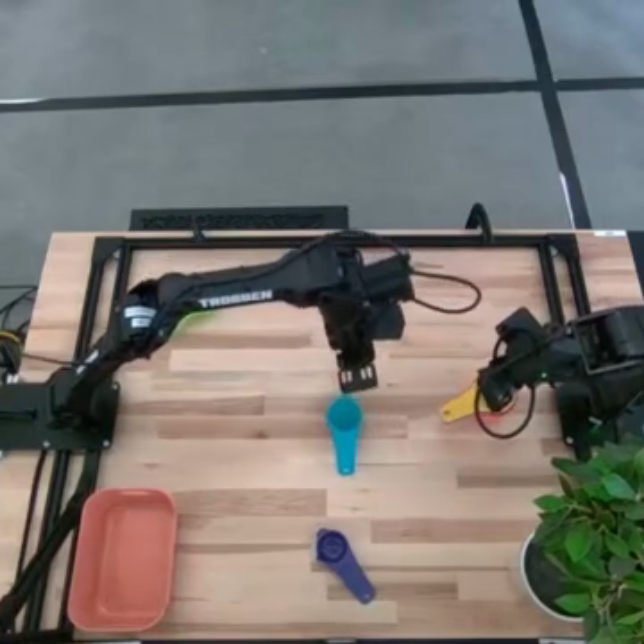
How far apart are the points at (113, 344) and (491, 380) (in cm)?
51.7
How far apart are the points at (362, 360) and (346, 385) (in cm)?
4.4
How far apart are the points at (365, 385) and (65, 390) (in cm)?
46.8
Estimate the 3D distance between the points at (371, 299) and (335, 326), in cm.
7.3
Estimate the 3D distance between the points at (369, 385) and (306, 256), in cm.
22.0
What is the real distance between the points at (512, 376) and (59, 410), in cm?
69.4
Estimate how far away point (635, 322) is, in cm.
69.0
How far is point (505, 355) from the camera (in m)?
0.90
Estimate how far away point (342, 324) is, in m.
0.81
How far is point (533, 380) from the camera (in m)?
0.81
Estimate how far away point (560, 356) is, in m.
0.70
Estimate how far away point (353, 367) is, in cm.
82.8
